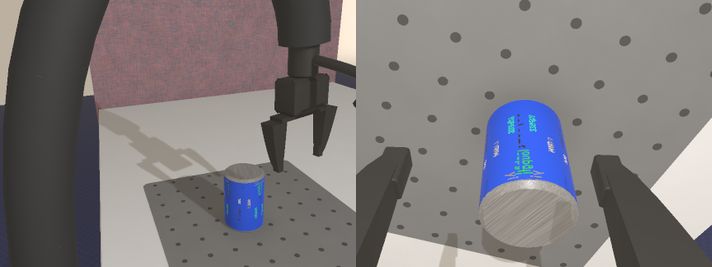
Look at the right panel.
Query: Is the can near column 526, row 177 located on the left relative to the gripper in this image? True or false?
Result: False.
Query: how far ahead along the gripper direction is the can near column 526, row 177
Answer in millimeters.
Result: 53
